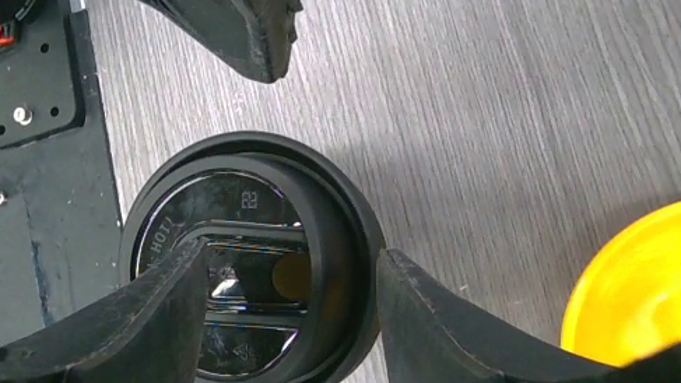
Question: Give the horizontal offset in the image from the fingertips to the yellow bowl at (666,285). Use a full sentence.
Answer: The TCP must translate sideways to align with the yellow bowl at (666,285), by 14.6 centimeters to the right.

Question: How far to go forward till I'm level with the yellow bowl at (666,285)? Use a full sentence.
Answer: In the gripper's forward direction, the gap from the tips to the yellow bowl at (666,285) measures 2.8 centimeters.

